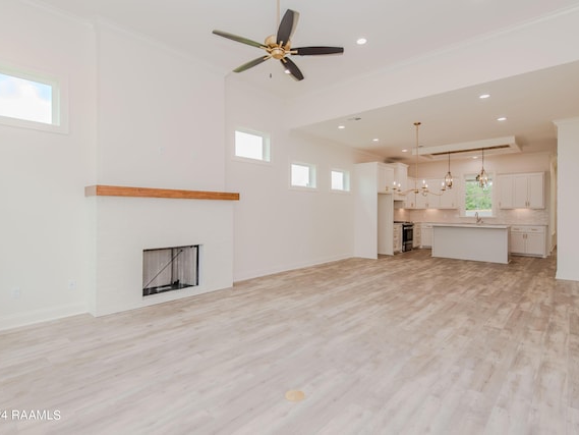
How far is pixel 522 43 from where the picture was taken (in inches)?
151

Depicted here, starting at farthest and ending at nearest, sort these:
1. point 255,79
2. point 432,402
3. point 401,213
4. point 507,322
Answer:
point 401,213 > point 255,79 > point 507,322 > point 432,402

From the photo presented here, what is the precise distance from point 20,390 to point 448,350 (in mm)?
3448

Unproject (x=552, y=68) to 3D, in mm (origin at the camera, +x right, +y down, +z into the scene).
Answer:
(3189, -1803, 3724)

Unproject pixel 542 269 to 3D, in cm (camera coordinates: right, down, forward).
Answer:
(568, 116, 687)

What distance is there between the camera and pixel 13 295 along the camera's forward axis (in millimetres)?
3543

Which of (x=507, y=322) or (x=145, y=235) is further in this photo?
(x=145, y=235)

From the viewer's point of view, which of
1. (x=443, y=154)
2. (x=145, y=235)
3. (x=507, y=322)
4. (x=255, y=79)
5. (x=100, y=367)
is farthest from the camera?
(x=443, y=154)

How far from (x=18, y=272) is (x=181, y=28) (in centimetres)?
354

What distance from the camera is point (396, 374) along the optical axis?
8.05 ft

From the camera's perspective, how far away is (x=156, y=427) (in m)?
1.87

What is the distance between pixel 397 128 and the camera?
6.61m

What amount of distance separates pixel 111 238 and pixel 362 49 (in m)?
4.27

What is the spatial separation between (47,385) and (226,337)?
1.43 m

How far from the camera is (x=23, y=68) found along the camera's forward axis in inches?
142

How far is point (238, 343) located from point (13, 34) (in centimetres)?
418

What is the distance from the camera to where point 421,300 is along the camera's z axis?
449cm

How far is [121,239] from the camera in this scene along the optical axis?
4.09 metres

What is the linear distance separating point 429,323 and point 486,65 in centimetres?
343

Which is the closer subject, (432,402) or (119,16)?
(432,402)

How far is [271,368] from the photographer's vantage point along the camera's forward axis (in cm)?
258

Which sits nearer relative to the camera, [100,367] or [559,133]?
[100,367]

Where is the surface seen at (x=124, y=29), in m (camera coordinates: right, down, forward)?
(-2.16, -2.47, 4.15)
